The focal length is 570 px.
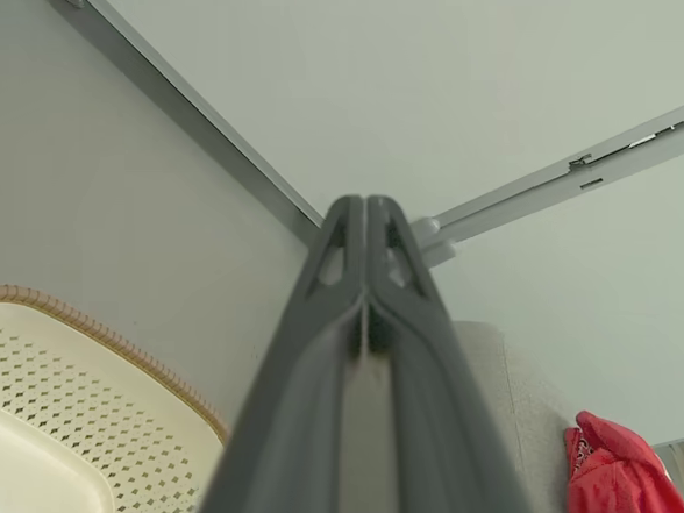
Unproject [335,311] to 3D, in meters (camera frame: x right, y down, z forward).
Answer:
(-0.001, 0.007, 0.080)

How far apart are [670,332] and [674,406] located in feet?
1.040

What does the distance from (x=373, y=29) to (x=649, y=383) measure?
1.029m

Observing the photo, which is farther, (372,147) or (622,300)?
(622,300)

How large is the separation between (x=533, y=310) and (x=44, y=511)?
0.864 meters

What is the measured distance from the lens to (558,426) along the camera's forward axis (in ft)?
2.204

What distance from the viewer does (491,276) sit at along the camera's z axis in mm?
1039

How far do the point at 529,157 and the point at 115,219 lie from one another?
58.2cm

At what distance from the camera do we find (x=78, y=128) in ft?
2.262

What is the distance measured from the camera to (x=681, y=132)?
793mm

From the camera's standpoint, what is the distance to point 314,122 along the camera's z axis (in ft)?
2.659

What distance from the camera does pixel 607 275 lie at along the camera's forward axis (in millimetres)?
1021

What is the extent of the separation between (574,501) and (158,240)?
0.552 metres

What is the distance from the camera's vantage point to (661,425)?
1.415 metres

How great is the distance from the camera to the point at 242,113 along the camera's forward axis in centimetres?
80.4

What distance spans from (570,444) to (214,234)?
53.1 centimetres

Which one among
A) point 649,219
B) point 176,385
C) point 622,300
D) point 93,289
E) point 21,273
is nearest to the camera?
point 176,385

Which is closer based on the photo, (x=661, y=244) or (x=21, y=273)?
(x=21, y=273)

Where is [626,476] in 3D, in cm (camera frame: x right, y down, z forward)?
(27.2, 20.9, 56.5)

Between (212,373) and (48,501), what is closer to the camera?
(48,501)

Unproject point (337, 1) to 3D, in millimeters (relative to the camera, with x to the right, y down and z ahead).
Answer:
(-4, -313, 671)

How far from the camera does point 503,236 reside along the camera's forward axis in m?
0.963

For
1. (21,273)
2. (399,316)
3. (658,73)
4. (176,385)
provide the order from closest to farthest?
(399,316) → (176,385) → (21,273) → (658,73)
